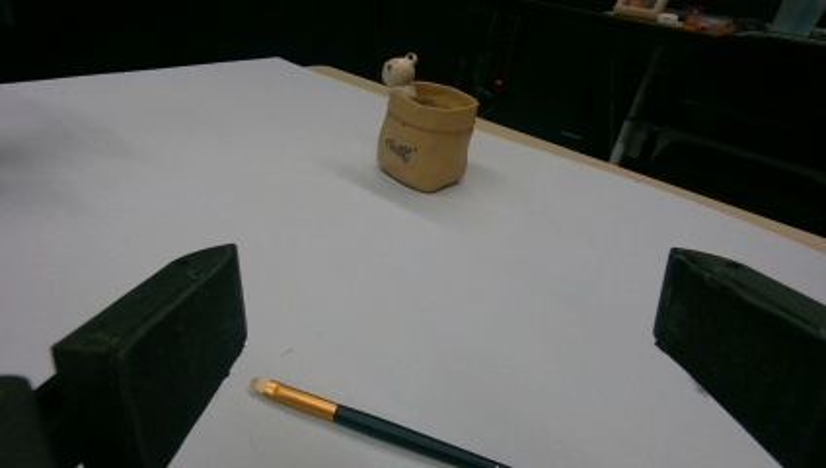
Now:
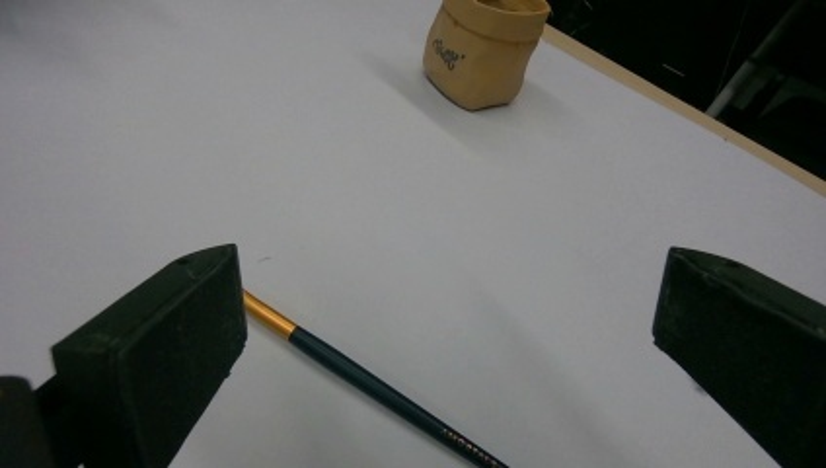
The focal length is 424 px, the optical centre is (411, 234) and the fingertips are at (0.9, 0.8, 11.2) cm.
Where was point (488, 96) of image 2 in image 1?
[441, 178]
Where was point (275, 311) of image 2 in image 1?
[314, 395]
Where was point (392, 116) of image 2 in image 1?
[363, 207]
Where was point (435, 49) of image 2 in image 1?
[389, 147]
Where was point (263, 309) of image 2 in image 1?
[304, 395]
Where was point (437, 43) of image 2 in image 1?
[390, 142]
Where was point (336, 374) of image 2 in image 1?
[387, 442]
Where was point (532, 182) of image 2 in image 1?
[498, 241]
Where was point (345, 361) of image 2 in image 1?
[393, 426]
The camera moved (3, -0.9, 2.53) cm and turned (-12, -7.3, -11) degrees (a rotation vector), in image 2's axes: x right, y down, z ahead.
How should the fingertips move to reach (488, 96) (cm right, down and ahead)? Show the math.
Same point in image 1: (441, 178)
Lens distortion: small
Corrected for the turn = (441, 178) rotated by (12, 7.3, 11) degrees = (519, 95)
Parallax in x = 519 - 488 = 31 px
Pixels from centre = 519 - 411 = 108 px
Depth = (focal length * move right - pixels from centre * move ahead) / parallax = (424 * 3 - 108 * 2.53) / 31 = (1272 - 273.24) / 31 = 998.76 / 31 = 32.2 cm
Right of the camera = (x - centre x) * depth / focal length = (488 - 411) * 32.2 / 424 = 5.8 cm
Down from the camera = (y - centre y) * depth / focal length = (96 - 234) * 32.2 / 424 = -10.5 cm
From the fingertips = (right, down, depth) - fingertips = (5.8, -10.5, 32.2) - (0.9, 0.8, 11.2) = (4.9, -11.3, 21.0) cm
Between the fingers? no
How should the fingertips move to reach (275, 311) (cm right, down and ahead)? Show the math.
Same point in image 1: (314, 395)
Lens distortion: small
Corrected for the turn = (314, 395) rotated by (12, 7.3, 11) degrees = (354, 283)
Parallax in x = 354 - 275 = 79 px
Pixels from centre = 354 - 411 = -57 px
Depth = (focal length * move right - pixels from centre * move ahead) / parallax = (424 * 3 - (-57) * 2.53) / 79 = (1272 - (-144.21)) / 79 = 1416.21 / 79 = 17.9 cm
Right of the camera = (x - centre x) * depth / focal length = (275 - 411) * 17.9 / 424 = -5.7 cm
Down from the camera = (y - centre y) * depth / focal length = (311 - 234) * 17.9 / 424 = 3.3 cm
From the fingertips = (right, down, depth) - fingertips = (-5.7, 3.3, 17.9) - (0.9, 0.8, 11.2) = (-6.6, 2.5, 6.7) cm
Between the fingers? no
